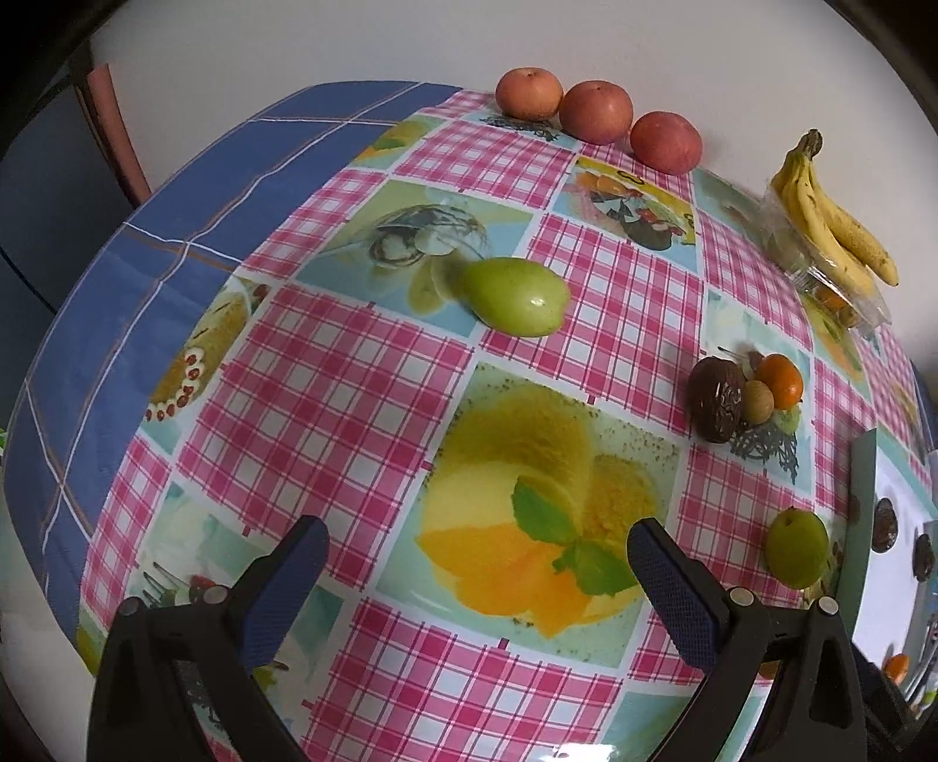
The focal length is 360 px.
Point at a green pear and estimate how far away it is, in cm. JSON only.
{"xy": [516, 296], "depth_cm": 14.9}
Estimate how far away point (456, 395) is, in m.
0.160
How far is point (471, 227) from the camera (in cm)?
20.2
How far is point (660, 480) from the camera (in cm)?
15.1
